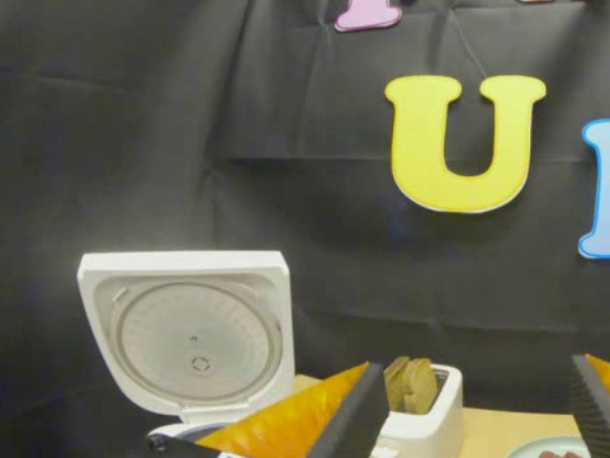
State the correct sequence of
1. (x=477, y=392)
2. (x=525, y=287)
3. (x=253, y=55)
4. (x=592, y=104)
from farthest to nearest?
(x=253, y=55)
(x=477, y=392)
(x=525, y=287)
(x=592, y=104)

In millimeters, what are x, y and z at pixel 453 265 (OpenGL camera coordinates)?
(308, -92, -807)

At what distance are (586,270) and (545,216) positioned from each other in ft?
0.506

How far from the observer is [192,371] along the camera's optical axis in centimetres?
49.2

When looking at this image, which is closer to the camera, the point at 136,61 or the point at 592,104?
the point at 592,104

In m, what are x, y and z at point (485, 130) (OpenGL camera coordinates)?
(0.359, 0.231, -0.738)

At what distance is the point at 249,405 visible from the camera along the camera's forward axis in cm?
51.1

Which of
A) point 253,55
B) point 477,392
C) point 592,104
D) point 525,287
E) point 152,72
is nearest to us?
point 592,104

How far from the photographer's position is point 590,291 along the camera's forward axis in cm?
64.4

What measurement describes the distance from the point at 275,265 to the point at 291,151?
1.923 ft

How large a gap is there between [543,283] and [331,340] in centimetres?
54.3

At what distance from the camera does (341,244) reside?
94.3cm

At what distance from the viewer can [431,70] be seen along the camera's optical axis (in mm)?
796

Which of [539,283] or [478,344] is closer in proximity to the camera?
[539,283]

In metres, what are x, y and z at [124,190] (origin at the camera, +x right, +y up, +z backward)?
(-0.455, 0.087, -0.928)

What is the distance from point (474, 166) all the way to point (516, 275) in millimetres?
274

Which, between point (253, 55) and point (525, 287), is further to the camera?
point (253, 55)

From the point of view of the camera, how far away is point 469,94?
2.457ft

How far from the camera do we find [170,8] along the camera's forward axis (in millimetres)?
915

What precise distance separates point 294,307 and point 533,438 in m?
0.657

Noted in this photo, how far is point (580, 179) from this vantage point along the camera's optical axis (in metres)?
0.629

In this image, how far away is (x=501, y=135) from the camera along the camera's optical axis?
0.708 metres

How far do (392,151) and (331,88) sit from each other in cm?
25.3
